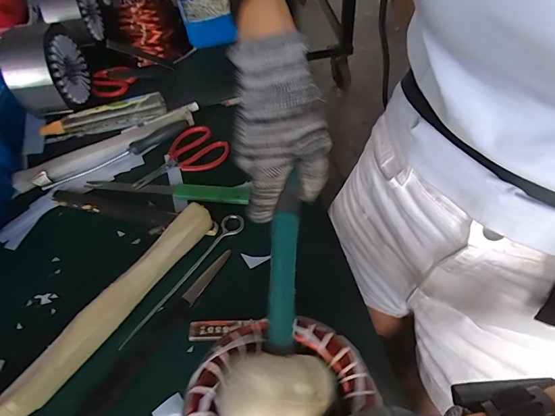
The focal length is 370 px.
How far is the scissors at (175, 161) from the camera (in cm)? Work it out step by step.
Edge pixels: (133, 183), (227, 157)
Physical size parallel to the image plane ≈ 16.0 cm
Apparent size = √((227 - 133)² + (183 - 157)²) = 98 px
Distance = focal length × physical size / apparent size = 370 × 16.0 / 98 = 60.4 cm
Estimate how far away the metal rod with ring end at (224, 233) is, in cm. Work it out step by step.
Edge pixels: (117, 347), (244, 222)
Physical size parallel to the image plane ≈ 23.0 cm
Apparent size = √((244 - 117)² + (347 - 222)²) = 178 px
Distance = focal length × physical size / apparent size = 370 × 23.0 / 178 = 47.8 cm
